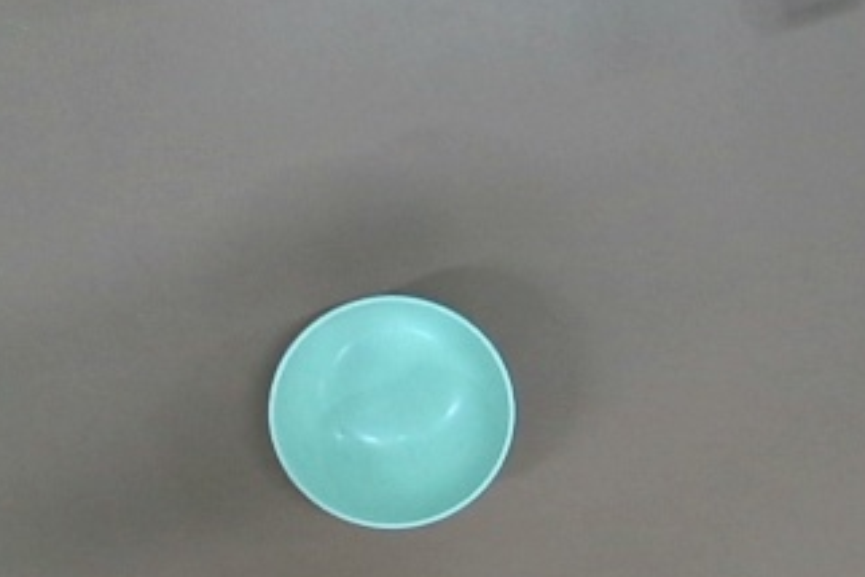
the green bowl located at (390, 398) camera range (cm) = 61.2
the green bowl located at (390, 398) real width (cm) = 13.8
